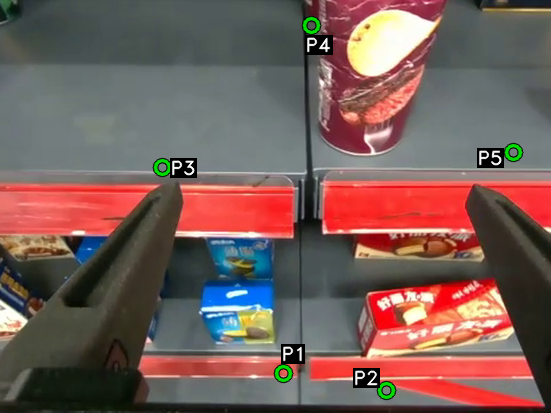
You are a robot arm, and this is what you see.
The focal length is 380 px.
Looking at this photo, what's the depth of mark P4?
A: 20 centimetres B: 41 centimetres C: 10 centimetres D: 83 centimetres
B
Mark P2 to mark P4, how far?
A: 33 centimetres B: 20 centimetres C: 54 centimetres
C
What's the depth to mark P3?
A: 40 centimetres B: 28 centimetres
B
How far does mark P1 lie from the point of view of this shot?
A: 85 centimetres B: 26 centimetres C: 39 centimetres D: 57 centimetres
D
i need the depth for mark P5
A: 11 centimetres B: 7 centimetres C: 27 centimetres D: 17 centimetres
C
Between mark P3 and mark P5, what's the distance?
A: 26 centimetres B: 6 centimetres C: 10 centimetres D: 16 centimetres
A
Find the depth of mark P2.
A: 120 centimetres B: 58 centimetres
B
